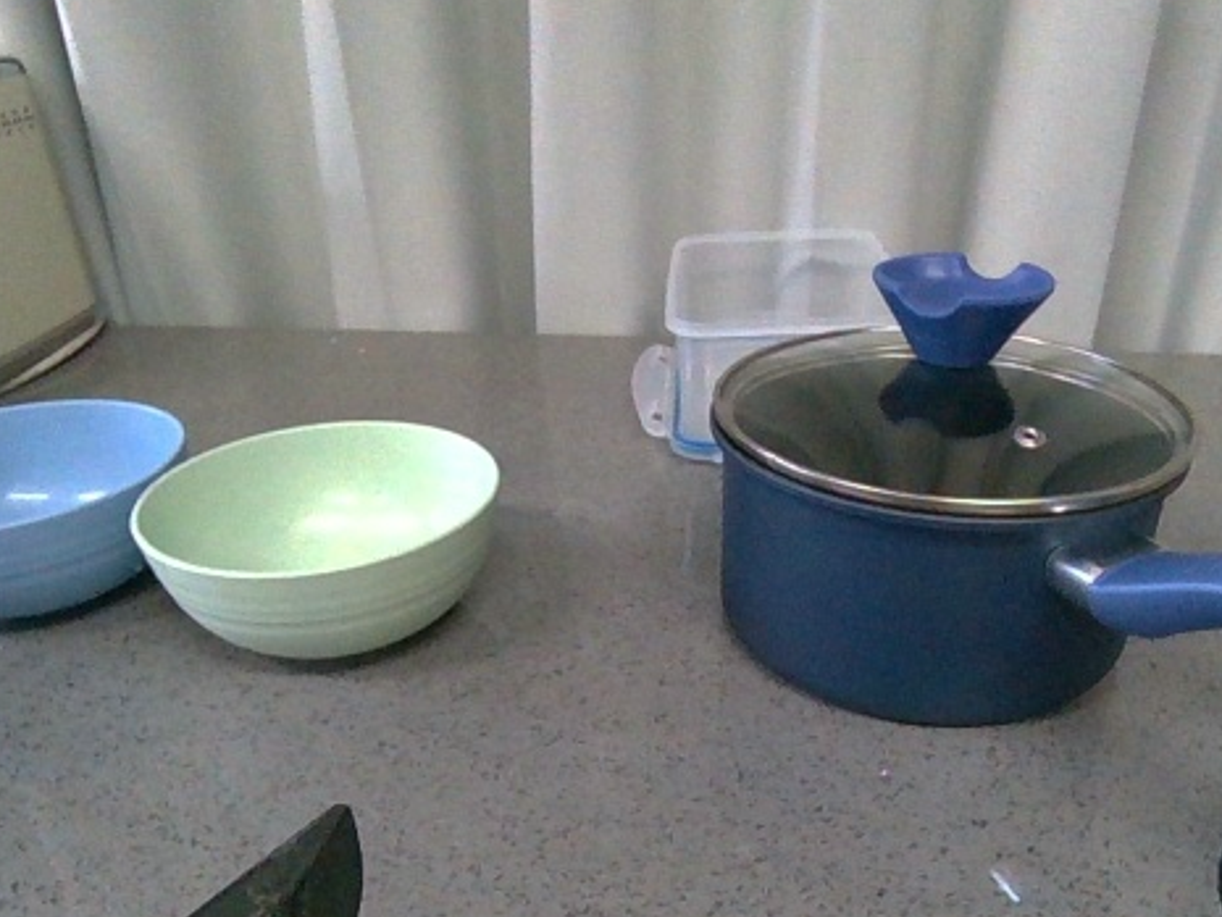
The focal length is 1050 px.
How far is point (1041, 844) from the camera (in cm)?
30.9
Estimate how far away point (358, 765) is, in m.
0.34
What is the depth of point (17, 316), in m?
0.64
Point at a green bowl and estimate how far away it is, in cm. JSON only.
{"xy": [311, 542], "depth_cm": 44.6}
